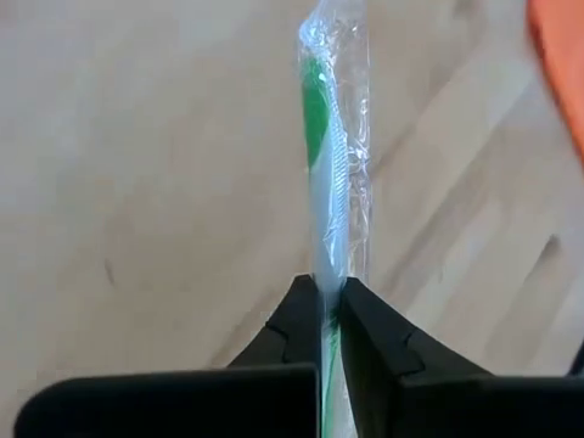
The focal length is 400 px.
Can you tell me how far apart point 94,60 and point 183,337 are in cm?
10.8

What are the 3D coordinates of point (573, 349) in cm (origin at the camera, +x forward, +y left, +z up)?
(29.1, -21.2, -9.8)

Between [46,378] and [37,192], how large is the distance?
64 millimetres

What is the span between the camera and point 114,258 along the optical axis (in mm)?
144

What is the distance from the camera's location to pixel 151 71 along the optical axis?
0.490 ft

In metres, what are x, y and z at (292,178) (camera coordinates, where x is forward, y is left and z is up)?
(0.178, 0.000, 0.018)

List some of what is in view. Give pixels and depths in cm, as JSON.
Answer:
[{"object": "wrapped green toothbrush", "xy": [326, 172], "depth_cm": 10.2}]

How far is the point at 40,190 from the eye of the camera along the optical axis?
0.133m

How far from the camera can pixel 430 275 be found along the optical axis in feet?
0.721

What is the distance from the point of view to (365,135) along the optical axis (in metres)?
0.196

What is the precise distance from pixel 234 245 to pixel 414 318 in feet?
0.367

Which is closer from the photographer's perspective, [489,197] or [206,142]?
[206,142]

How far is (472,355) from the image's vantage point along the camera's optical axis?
0.238 meters

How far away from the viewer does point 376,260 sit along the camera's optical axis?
20.2 centimetres

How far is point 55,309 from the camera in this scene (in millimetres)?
135

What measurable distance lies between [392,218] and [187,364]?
121 mm

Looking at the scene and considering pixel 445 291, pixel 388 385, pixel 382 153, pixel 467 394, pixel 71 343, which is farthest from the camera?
pixel 445 291

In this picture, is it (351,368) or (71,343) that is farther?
(71,343)
